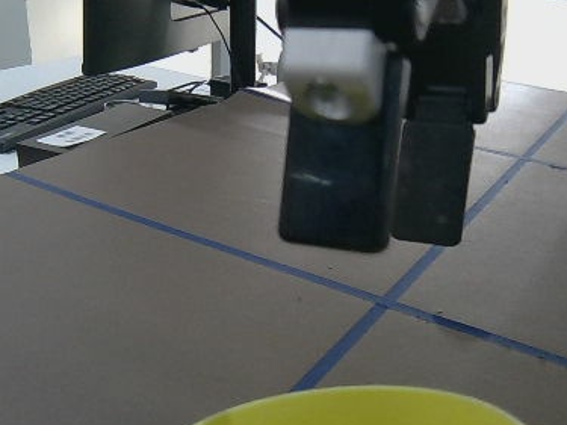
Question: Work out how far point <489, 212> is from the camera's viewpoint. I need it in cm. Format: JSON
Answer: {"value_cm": 66.3}

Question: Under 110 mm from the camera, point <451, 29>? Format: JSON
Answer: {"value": false}

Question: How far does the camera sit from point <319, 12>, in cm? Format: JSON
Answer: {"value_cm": 14.7}

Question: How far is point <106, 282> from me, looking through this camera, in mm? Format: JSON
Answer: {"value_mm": 507}

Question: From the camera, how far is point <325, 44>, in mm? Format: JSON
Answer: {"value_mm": 146}

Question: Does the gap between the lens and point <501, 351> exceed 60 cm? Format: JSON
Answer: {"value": false}

